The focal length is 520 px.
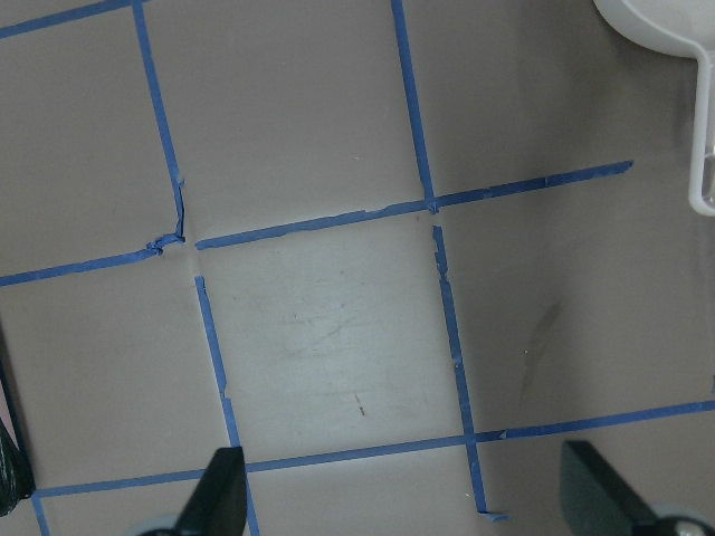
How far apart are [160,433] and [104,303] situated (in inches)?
5.89

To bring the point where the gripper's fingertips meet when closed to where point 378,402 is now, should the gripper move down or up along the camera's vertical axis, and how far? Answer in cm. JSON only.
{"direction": "down", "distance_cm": 7.6}

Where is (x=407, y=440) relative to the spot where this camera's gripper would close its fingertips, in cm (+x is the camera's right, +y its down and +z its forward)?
(3.5, 11.6, 36.6)

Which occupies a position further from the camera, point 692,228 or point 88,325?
point 88,325

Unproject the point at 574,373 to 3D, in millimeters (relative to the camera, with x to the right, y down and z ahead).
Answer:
(207, 100, 501)

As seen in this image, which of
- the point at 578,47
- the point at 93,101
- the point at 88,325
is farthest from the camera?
the point at 88,325

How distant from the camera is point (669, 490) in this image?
1.670 feet

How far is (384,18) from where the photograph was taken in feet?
1.542

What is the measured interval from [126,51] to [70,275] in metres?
0.230

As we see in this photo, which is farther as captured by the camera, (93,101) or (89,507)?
(89,507)

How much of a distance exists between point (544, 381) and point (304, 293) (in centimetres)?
25.0

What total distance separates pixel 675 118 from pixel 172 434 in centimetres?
57.8

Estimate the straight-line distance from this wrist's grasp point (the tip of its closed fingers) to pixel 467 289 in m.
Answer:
0.353

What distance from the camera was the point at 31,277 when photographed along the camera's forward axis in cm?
53.6

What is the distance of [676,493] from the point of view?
508mm

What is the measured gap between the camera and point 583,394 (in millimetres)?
503

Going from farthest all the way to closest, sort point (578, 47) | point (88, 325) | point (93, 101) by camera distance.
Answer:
point (88, 325), point (93, 101), point (578, 47)

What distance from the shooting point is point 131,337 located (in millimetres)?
536

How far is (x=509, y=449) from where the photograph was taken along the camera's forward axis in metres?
0.518

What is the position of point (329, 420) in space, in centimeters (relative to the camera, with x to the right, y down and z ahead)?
(-3.2, 15.4, 53.0)

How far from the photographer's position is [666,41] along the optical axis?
1.395 ft

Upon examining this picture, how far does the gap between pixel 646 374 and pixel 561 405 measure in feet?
0.277

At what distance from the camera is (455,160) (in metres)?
0.483

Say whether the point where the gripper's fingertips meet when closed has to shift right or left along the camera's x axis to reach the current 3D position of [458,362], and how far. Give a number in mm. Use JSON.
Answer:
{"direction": "right", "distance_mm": 84}

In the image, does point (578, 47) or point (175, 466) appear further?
point (175, 466)

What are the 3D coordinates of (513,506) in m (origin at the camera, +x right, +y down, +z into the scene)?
(0.155, 0.241, 0.526)

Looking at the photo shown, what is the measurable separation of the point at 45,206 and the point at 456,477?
500mm
